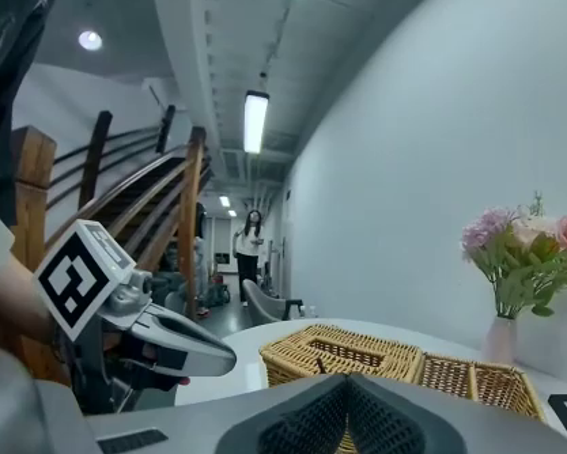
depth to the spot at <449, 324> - 39.6 cm
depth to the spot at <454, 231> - 43.9 cm
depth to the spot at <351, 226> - 110.0 cm
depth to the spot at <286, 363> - 20.3 cm
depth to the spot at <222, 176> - 441.6 cm
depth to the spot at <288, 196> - 333.7 cm
